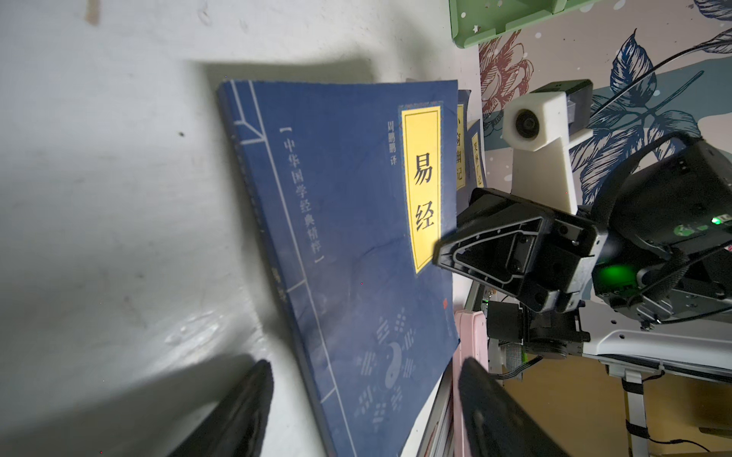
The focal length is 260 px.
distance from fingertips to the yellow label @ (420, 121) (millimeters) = 123
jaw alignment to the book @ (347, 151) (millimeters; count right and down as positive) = -6, -64
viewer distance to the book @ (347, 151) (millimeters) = 111
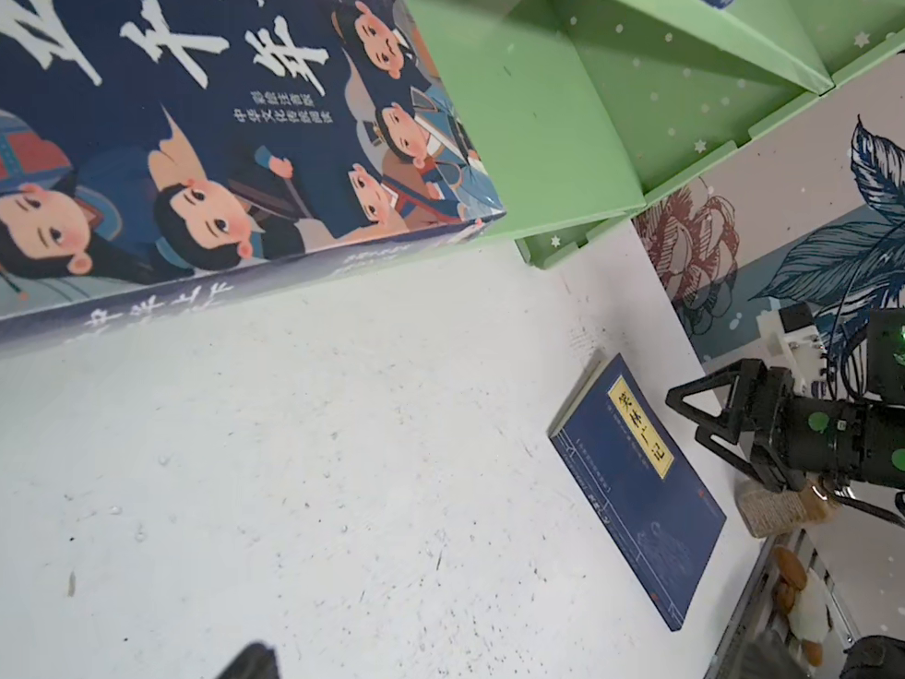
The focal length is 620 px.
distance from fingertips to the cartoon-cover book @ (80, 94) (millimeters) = 165
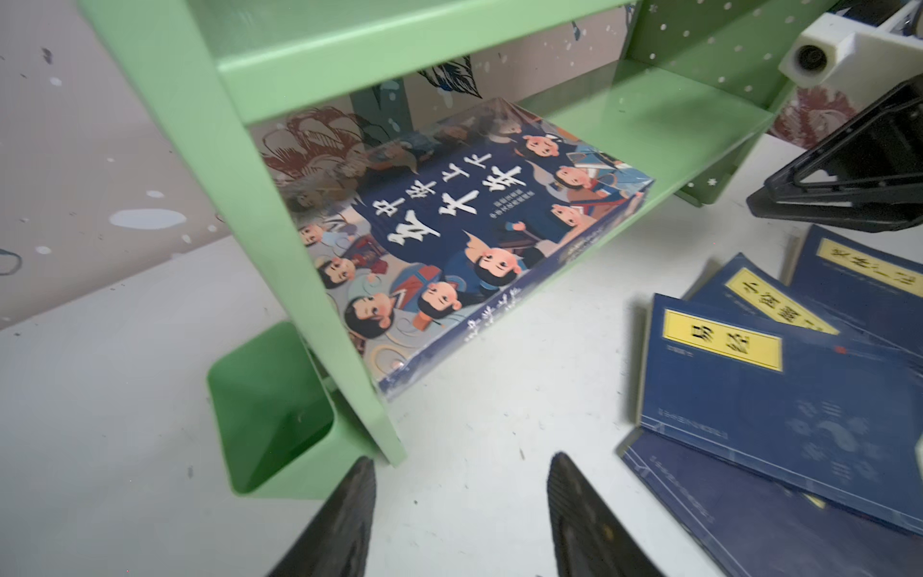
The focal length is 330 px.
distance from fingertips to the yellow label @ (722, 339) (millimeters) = 319
